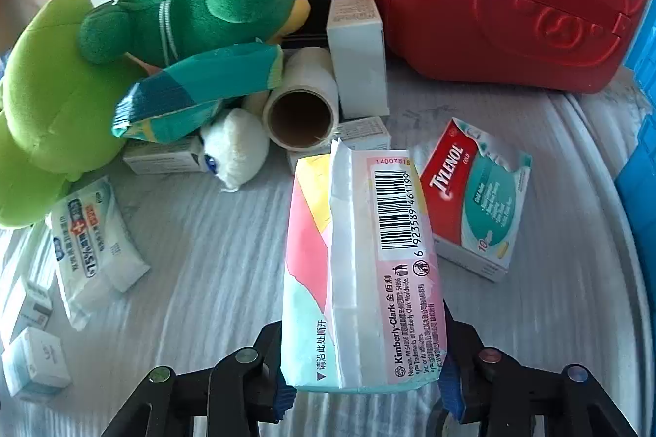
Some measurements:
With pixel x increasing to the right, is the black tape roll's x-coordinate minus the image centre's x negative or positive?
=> Positive.
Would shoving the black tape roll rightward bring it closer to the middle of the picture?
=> No.
